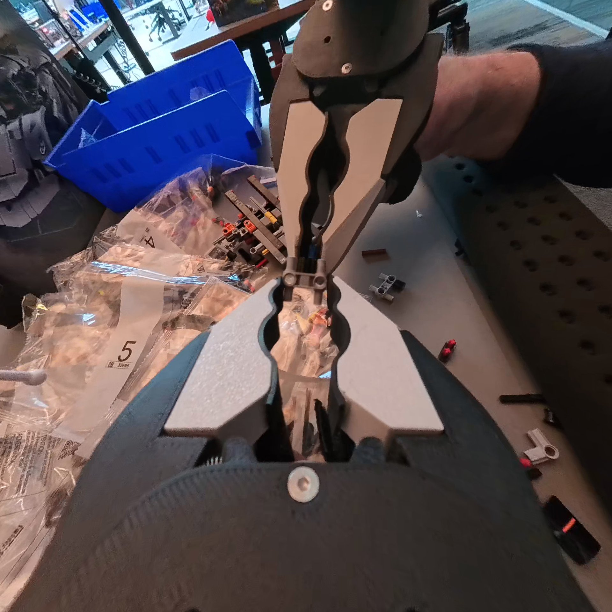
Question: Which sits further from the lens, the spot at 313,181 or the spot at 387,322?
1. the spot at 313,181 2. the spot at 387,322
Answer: 1.

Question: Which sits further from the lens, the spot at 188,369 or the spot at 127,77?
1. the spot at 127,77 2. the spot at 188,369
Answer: 1.

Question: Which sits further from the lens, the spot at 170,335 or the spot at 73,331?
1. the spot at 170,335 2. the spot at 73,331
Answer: 2.

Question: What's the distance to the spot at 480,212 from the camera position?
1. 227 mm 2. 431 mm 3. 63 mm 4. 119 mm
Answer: 1.

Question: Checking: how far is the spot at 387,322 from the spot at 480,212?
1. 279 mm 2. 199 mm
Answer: 2.

